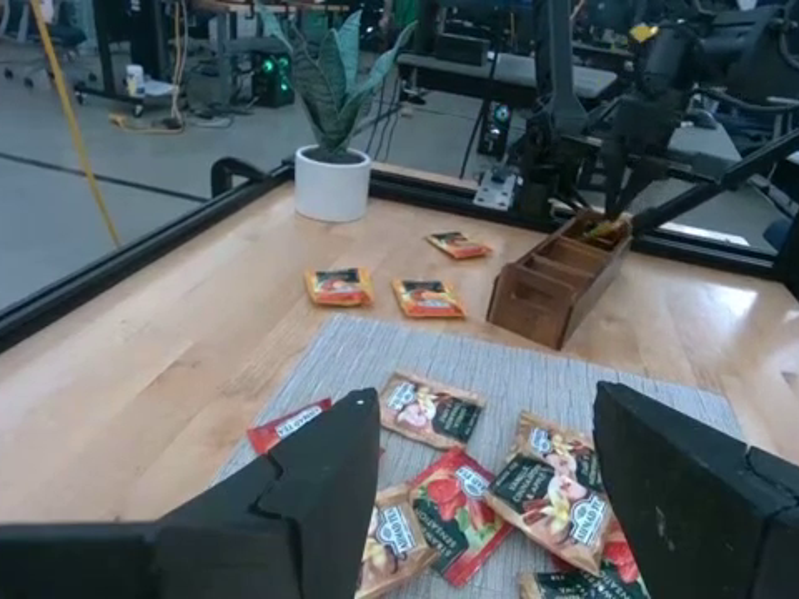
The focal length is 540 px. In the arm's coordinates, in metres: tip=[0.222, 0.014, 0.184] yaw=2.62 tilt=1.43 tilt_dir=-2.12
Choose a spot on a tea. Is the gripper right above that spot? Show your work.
Tea: at (461, 483)
Spot straight below the gripper: below the image
Offset right in the image ≈ 0.035 m
Offset up in the image ≈ 0.147 m
Image right, in the arm's axes = (cos(yaw), sin(yaw)) = (cos(2.62), sin(2.62)) = (-0.867, 0.498)
Image up, in the arm's axes = (-sin(yaw), cos(yaw)) = (-0.498, -0.867)
Move = offset right × image right + offset up × image up = 0.035 × (-0.867, 0.498) + 0.147 × (-0.498, -0.867) = (-0.104, -0.110) m
Goal = tip + move = (0.222, 0.014) + (-0.104, -0.110) = (0.118, -0.096) m
Length of the move = √((-0.104)² + (-0.110)²) = 0.151 m
Lined up (within 0.02 m)? 0.151 ≥ 0.02, so no
